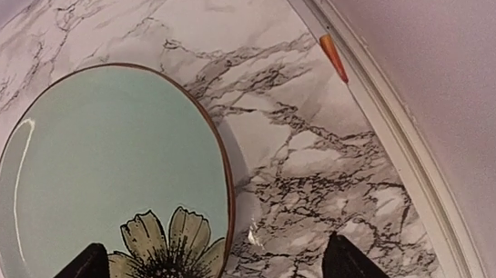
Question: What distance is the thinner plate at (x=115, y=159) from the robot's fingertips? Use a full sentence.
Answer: From the end effector fingertips to the thinner plate at (x=115, y=159) it is 135 mm.

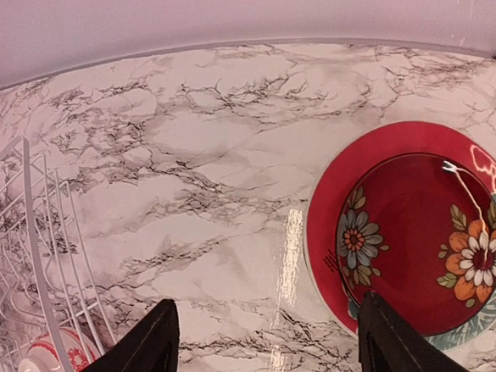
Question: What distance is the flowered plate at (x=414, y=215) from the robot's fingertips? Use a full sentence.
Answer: From the end effector fingertips to the flowered plate at (x=414, y=215) it is 193 mm.

